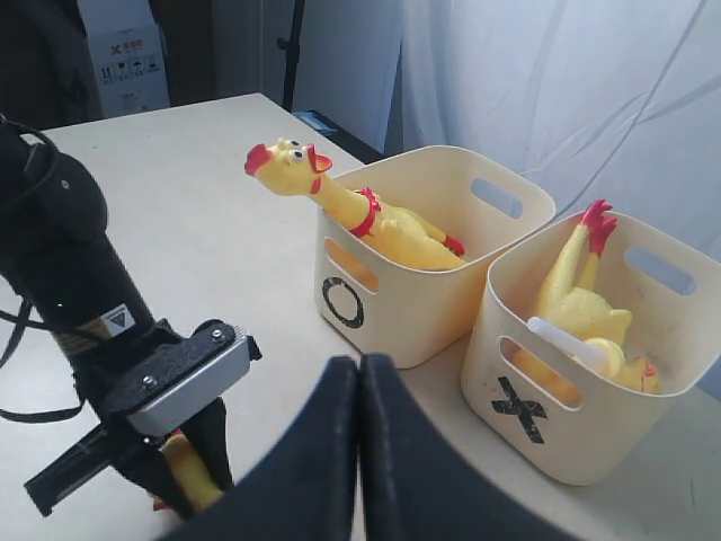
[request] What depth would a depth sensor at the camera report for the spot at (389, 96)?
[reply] Approx. 1.264 m
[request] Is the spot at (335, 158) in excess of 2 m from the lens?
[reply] No
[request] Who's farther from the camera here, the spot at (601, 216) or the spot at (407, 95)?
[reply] The spot at (407, 95)
